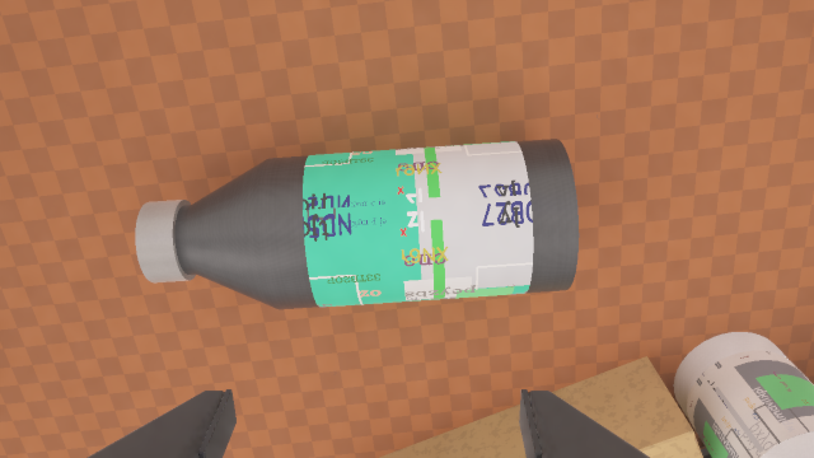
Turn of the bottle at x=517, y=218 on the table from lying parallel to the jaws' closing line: 3 degrees
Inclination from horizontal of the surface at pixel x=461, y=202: 35 degrees
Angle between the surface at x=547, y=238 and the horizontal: 7 degrees
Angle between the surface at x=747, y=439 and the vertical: 0 degrees
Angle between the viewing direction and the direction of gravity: 24 degrees
